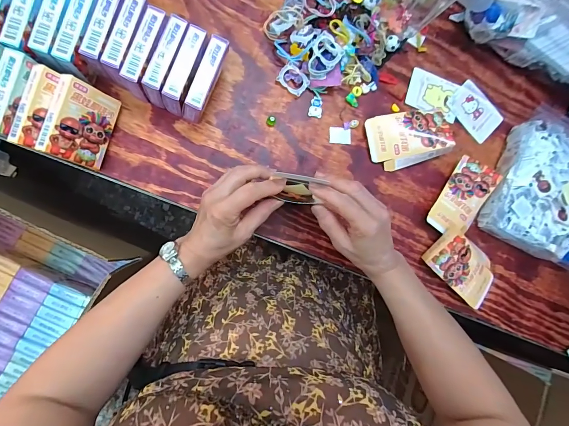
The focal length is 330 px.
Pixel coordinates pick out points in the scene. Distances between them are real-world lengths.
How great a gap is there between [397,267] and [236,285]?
20.1cm

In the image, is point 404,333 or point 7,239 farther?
point 7,239

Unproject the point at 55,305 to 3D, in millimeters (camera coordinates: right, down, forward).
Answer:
(-436, 177, 615)

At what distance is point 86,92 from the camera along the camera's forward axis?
0.376m

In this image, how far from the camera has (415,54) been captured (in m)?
0.521

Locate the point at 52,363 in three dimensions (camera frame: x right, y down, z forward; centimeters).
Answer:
(-21.1, 13.7, 29.5)

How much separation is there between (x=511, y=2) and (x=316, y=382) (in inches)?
23.22

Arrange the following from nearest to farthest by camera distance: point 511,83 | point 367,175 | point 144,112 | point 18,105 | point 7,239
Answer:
1. point 18,105
2. point 144,112
3. point 367,175
4. point 511,83
5. point 7,239

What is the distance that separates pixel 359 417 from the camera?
22.6 cm

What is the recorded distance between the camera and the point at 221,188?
1.171 ft

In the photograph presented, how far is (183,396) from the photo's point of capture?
0.729ft

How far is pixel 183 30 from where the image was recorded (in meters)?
0.386

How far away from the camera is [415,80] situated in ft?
1.699

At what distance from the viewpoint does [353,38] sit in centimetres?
45.8

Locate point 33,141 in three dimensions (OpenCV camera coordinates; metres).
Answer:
(-0.279, -0.080, 0.360)

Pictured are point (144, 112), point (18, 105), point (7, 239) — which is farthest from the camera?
point (7, 239)

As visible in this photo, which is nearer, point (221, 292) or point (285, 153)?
point (221, 292)

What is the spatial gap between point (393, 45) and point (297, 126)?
0.192m

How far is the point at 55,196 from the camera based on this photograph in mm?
914

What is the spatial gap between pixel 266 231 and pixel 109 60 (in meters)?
0.279

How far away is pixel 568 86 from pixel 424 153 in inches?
11.93

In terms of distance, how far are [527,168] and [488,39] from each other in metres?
0.212

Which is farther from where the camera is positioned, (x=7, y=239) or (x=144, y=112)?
(x=7, y=239)
